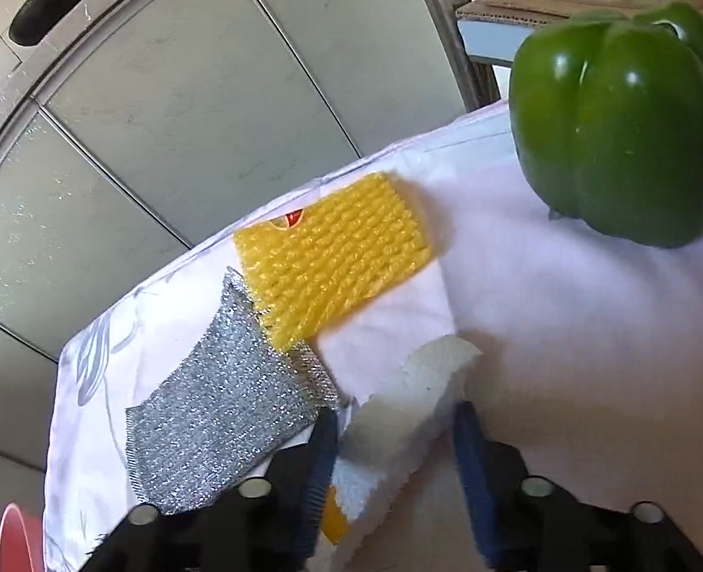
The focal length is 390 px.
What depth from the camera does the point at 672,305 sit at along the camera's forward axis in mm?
101

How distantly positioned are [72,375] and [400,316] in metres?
0.306

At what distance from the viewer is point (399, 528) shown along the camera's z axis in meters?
0.111

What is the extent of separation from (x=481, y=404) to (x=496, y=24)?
0.261m

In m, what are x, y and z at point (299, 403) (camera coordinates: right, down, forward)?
(-0.022, 0.048, 0.153)

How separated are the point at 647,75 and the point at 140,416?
277mm

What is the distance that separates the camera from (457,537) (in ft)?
0.331

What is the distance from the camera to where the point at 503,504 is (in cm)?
6.7

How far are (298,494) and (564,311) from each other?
107 mm

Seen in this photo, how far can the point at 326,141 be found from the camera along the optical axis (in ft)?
2.538

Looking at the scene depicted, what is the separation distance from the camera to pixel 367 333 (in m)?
0.158

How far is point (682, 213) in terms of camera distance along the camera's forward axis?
0.293 ft

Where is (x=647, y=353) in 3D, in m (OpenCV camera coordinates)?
(0.098, 0.021, 0.099)

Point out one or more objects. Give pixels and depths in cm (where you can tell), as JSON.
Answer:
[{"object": "pink tub", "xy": [22, 561]}, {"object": "silver cloth", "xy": [225, 405], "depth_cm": 16.8}, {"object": "green pepper", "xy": [625, 123], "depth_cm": 8.1}, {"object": "yellow net", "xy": [331, 261]}]

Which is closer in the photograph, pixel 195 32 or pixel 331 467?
pixel 331 467

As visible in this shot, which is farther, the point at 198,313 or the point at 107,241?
the point at 107,241

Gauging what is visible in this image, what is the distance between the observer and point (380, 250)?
0.160 meters

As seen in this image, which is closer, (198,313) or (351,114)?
(198,313)
